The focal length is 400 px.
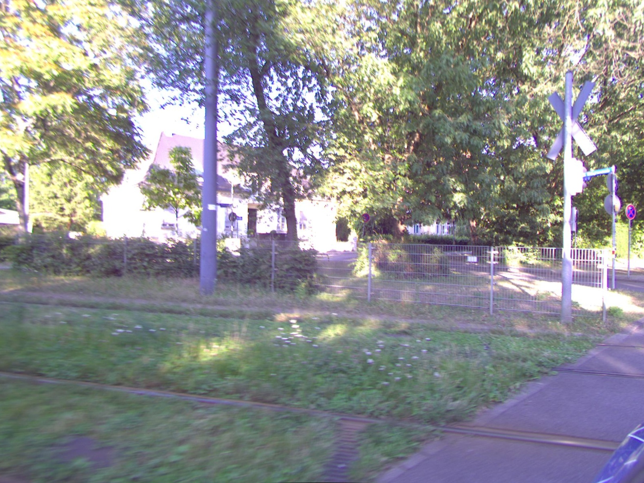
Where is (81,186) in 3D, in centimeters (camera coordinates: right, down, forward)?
(-2377, -517, 3932)

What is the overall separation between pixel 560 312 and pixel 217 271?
26.0 feet

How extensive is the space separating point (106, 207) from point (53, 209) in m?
4.55

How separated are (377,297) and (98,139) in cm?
1662

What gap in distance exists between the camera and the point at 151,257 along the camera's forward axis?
12322 mm

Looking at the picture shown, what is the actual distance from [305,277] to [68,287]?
6.15 metres

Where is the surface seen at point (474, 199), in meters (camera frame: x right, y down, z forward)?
(4.90, -1.31, 12.83)

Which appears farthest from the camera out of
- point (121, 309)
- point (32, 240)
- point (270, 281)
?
point (32, 240)

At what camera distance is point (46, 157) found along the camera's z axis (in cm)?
1817

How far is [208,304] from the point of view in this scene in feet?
27.0

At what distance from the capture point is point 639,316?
284 inches

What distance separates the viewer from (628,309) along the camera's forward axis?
8.07 metres

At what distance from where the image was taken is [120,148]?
19821 mm

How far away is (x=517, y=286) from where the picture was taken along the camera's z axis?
11007 millimetres

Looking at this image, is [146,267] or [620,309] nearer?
[620,309]

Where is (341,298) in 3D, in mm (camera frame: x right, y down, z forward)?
(440, 1258, 9185)

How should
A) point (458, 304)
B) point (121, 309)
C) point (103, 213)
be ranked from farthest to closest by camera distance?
point (103, 213) → point (458, 304) → point (121, 309)

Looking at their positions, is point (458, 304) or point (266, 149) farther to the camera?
point (266, 149)

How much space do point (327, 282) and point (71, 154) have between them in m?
14.7

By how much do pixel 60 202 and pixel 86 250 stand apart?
3209 cm

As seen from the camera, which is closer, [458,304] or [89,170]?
[458,304]

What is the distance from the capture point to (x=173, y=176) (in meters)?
22.5

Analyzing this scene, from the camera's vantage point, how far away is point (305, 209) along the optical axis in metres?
41.3
